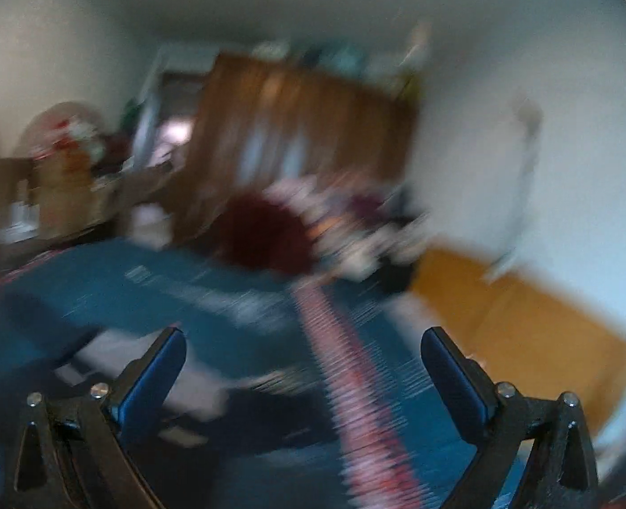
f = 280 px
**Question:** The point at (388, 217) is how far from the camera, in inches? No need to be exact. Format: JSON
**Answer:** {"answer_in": 71}

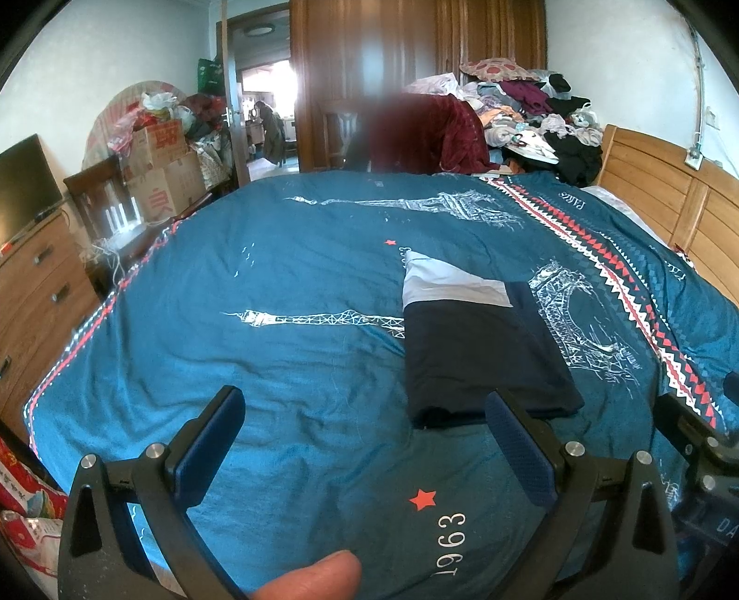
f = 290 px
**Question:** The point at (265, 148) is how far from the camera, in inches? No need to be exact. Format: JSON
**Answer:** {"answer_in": 155}

